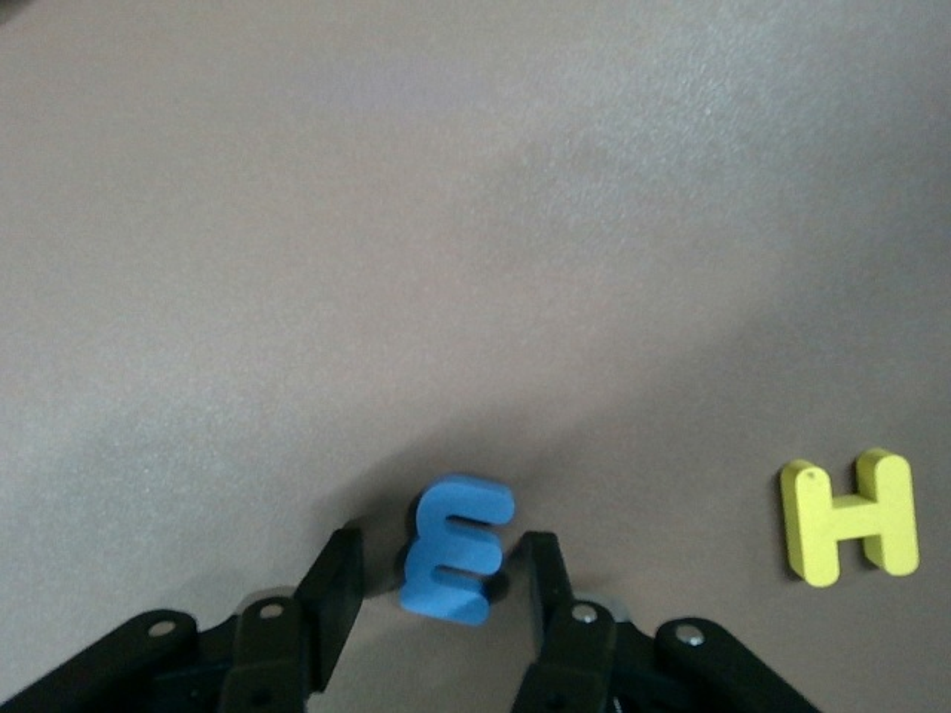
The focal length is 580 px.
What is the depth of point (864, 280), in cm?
14.8
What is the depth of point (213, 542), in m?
0.156
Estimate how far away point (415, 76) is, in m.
0.145
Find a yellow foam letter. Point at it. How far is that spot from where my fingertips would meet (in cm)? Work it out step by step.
Where the fingertips would meet: pixel (444, 580), depth ~ 16.4 cm
Yellow foam letter: pixel (877, 516), depth ~ 14.5 cm
Ahead = object depth - fingertip depth = 14.5 - 16.4 = -1.9 cm
Right of the fingertips ~ 11.1 cm
Down from the fingertips ~ -2.3 cm
Distance = sqrt(ahead**2 + right**2 + down**2) = sqrt((-1.9)**2 + 11.1**2 + (-2.3)**2) = 11.5 cm
